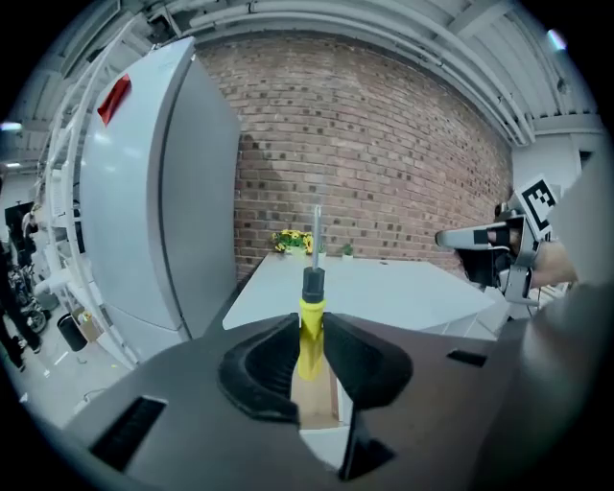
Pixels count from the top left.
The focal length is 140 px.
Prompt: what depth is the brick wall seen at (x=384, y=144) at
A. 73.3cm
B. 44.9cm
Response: A. 73.3cm

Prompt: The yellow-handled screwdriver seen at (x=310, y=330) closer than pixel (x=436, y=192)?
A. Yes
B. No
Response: A. Yes

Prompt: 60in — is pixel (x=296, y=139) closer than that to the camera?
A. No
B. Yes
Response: B. Yes

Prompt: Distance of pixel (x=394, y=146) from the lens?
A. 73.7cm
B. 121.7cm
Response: A. 73.7cm

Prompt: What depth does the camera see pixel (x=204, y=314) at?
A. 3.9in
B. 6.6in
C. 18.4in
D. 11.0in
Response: C. 18.4in

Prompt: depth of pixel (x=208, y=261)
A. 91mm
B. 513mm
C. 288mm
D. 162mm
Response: B. 513mm

